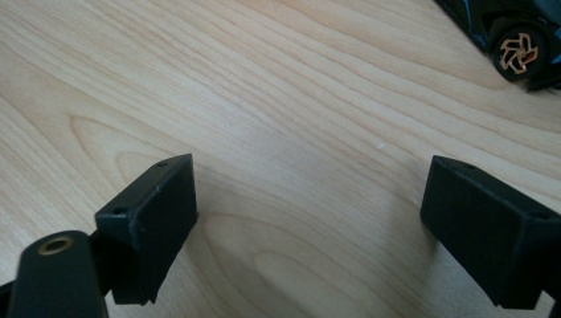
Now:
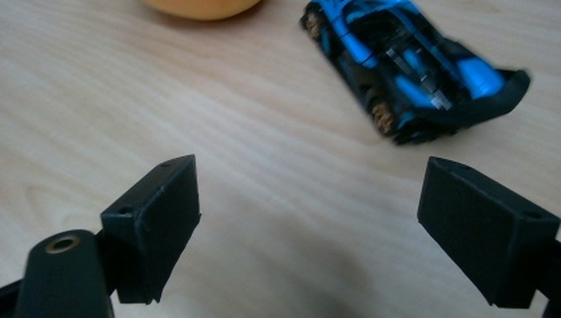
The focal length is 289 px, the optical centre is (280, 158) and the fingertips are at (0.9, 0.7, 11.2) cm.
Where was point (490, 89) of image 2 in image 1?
out of view
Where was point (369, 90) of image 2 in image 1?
[500, 20]
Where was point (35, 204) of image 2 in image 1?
[80, 136]
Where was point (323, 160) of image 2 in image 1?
[438, 104]
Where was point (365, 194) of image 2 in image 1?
[498, 145]
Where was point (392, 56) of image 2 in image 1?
out of view
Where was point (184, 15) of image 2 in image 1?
out of view
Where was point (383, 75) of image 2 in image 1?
out of view
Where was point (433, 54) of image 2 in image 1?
out of view
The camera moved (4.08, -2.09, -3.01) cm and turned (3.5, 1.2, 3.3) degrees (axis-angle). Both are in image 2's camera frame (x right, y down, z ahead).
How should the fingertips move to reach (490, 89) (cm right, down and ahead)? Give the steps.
In image 1: out of view, so can't triangulate
Depth ≈ 14.2 cm
Right of the camera ≈ 10.5 cm
Down from the camera ≈ -3.4 cm
From the fingertips = (right, down, depth) − fingertips = (10.5, -3.4, 14.2) − (0.9, 0.7, 11.2) = (9.6, -4.1, 3.0) cm
If I closed now, would that point be between the fingertips? no
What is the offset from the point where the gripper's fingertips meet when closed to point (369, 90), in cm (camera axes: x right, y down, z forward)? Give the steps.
In image 1: (500, 20)
Lens distortion: small
Without the rotation = (500, 20) rotated by (-3.5, -1.2, -3.3) degrees = (477, 31)
Disparity in x = 477 − 369 = 108 px
Pixels from centre = 477 − 280 = 197 px
Depth = (focal length × move right − pixels from centre × move ahead) / disparity = (289 × 4.08 − 197 × (-3.01)) / 108 = (1179.12 − (-592.97)) / 108 = 1772.09 / 108 = 16.4 cm
Right of the camera = (x − centre x) × depth / focal length = (369 − 280) × 16.4 / 289 = 5.1 cm
Down from the camera = (y − centre y) × depth / focal length = (90 − 158) × 16.4 / 289 = -3.9 cm
From the fingertips = (right, down, depth) − fingertips = (5.1, -3.9, 16.4) − (0.9, 0.7, 11.2) = (4.2, -4.6, 5.2) cm
If I closed now, would that point be between the fingertips? no
